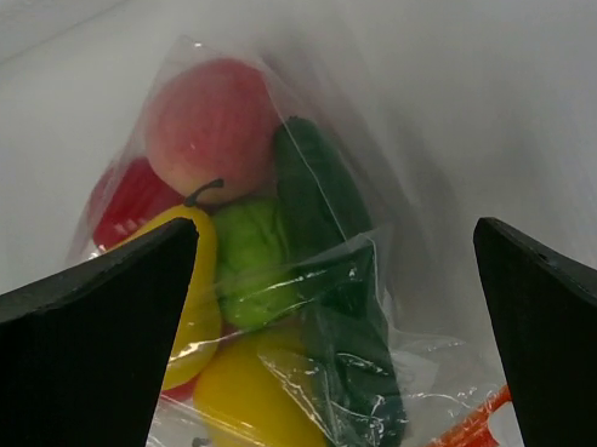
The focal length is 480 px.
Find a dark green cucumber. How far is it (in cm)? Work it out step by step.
Pixel: (358, 400)
Edge pixels: (300, 290), (376, 277)
Span in the image = √((376 - 300)² + (290 - 277)²) = 77 px
True span ≈ 3.6 cm
Distance = focal length × true span / span in the image = 480 × 3.6 / 77 = 22.4 cm
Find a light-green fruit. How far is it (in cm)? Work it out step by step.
Pixel: (257, 293)
Edge pixels: (238, 202), (263, 324)
Span in the image = √((263 - 238)² + (324 - 202)²) = 125 px
True span ≈ 6.1 cm
Distance = focal length × true span / span in the image = 480 × 6.1 / 125 = 23.4 cm
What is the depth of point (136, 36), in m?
0.35
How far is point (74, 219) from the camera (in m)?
0.39
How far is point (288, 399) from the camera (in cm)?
21.8
